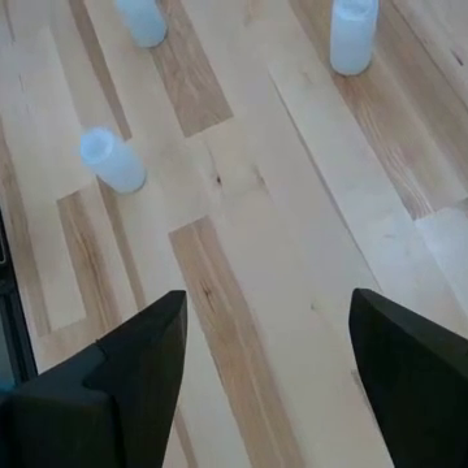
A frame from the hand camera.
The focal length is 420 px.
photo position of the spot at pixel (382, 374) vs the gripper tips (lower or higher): lower
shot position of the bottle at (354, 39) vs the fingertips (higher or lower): higher
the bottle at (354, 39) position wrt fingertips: right by 8.2 cm; up by 8.4 cm; forward by 24.8 cm
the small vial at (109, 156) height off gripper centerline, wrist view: up by 0.2 cm
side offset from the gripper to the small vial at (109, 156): left by 10.0 cm
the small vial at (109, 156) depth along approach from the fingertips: 21.8 cm
